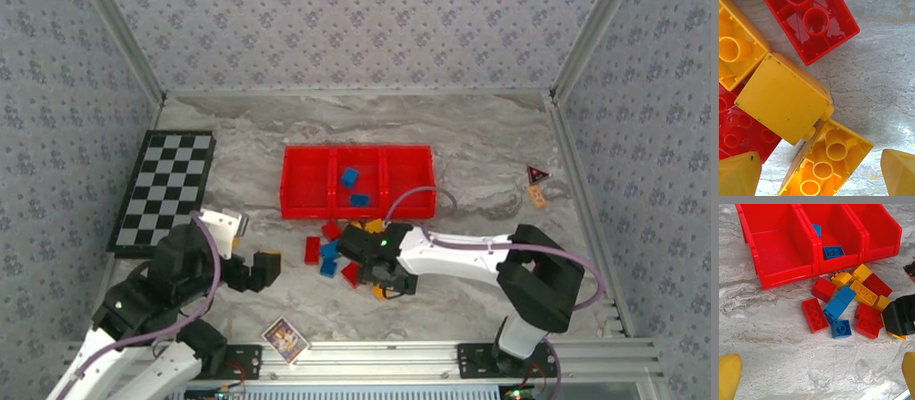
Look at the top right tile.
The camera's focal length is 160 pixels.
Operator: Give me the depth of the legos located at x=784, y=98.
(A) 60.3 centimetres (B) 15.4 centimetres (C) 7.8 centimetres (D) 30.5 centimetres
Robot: C
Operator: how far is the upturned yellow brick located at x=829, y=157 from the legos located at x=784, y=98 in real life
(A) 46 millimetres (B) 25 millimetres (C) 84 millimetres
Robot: A
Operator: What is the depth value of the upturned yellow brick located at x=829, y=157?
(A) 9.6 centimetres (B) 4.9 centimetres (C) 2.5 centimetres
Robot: A
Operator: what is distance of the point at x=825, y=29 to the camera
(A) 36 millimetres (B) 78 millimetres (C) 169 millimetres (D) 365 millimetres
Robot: B
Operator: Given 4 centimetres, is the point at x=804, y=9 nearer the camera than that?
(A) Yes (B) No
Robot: B
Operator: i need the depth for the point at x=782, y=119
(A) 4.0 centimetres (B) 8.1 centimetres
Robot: B
